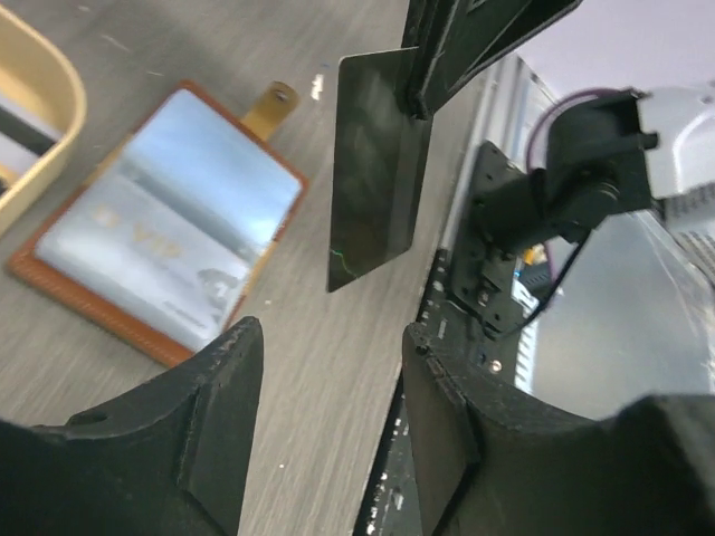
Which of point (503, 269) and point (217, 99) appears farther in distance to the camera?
point (503, 269)

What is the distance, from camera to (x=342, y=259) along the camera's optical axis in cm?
17.9

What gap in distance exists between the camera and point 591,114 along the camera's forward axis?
35.8 centimetres

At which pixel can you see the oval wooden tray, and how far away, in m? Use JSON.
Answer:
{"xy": [56, 78], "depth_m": 0.218}

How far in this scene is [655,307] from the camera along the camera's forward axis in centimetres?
64.8

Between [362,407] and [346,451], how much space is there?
0.030 m

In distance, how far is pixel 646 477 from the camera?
37 millimetres

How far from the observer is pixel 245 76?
33.7 centimetres

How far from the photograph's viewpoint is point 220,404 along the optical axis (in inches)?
3.69

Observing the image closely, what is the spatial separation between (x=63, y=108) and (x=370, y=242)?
0.166m

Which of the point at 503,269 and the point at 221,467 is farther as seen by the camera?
the point at 503,269

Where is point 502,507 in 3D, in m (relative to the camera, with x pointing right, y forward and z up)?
(0.018, 0.061, -0.030)

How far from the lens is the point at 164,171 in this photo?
10.33 inches

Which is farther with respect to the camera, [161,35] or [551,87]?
[551,87]

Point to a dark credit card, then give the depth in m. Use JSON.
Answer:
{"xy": [372, 168], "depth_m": 0.169}

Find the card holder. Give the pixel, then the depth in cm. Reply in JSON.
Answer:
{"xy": [161, 239], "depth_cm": 24.9}

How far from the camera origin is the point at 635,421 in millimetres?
38

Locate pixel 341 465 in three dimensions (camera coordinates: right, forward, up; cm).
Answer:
(-1.0, 28.4, -11.7)

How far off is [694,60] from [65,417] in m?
0.722

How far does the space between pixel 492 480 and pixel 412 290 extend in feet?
1.017
